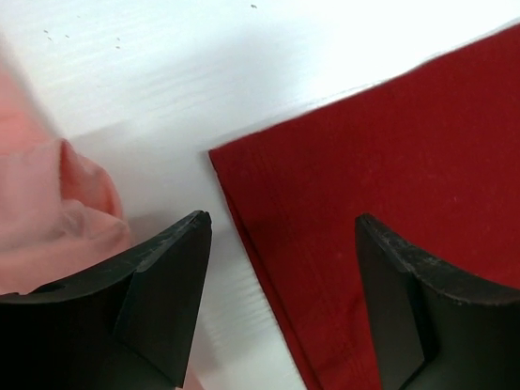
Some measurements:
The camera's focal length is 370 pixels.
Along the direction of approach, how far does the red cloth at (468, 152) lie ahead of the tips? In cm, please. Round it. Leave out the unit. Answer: 6
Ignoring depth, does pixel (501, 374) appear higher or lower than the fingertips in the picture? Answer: lower
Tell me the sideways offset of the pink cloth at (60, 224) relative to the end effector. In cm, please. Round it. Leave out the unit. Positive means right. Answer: -6
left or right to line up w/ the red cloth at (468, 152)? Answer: right
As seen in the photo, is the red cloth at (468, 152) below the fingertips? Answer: no
